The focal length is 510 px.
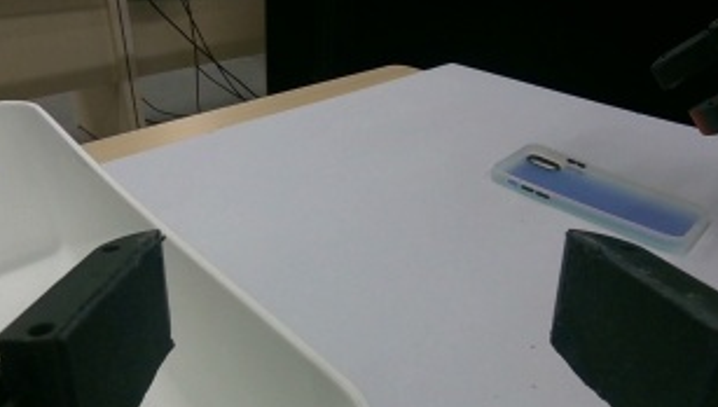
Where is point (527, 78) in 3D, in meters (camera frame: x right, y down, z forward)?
(0.367, -0.274, 1.153)

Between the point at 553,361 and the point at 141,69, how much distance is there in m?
1.636

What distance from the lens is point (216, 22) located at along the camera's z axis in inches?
66.99

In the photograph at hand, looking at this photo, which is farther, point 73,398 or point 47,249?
point 47,249

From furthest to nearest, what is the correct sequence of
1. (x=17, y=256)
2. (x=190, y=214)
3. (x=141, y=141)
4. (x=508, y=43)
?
(x=508, y=43) → (x=141, y=141) → (x=190, y=214) → (x=17, y=256)

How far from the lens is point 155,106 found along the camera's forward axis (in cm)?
178.0

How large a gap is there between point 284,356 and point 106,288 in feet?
0.252

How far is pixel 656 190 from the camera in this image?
0.431 metres

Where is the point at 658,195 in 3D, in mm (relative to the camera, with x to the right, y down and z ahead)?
(240, -6, 426)

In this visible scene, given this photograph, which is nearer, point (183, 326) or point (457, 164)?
point (183, 326)

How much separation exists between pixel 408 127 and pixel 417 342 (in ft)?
0.981

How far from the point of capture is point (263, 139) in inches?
18.63

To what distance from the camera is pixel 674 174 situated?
0.466 meters

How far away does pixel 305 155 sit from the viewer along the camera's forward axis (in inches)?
17.73

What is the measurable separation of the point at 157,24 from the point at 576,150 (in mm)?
1447

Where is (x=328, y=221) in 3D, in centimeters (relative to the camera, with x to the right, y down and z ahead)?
(-2.2, 1.3, 36.0)

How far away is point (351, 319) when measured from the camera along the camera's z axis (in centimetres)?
27.5

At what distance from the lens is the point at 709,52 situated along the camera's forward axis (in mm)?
378

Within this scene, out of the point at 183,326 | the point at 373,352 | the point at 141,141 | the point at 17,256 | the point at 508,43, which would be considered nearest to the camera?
the point at 183,326

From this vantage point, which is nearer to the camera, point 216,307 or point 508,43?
point 216,307

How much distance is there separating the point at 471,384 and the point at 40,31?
155.7cm

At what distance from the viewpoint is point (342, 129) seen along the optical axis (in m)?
0.504

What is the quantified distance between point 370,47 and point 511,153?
1.052 m
